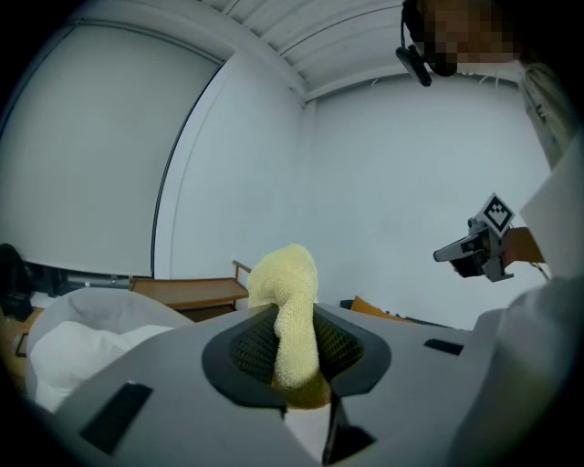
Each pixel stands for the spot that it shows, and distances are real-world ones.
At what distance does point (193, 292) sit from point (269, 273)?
800 mm

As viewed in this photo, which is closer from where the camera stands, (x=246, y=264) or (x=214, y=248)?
(x=214, y=248)

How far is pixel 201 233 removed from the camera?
0.830 metres

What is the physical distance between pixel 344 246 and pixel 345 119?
50.13 inches

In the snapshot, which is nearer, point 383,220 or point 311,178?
point 383,220

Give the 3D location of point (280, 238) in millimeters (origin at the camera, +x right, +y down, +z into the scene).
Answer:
(-110, 56, 1356)

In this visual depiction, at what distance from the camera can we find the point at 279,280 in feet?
0.339

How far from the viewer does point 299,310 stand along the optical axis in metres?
0.083

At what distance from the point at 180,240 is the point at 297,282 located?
953 mm

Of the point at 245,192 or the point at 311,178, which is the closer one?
the point at 245,192

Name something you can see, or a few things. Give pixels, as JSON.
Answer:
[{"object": "cloth", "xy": [286, 306]}]

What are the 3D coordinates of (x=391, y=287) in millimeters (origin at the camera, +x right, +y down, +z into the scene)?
(666, 369, 773)

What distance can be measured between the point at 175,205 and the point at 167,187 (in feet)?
0.402

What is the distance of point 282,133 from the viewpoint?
1.221 m

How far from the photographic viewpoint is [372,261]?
88.1cm

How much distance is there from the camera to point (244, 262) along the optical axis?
1.093 m

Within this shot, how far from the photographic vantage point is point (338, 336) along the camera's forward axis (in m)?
0.065

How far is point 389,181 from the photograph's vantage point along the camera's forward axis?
855mm
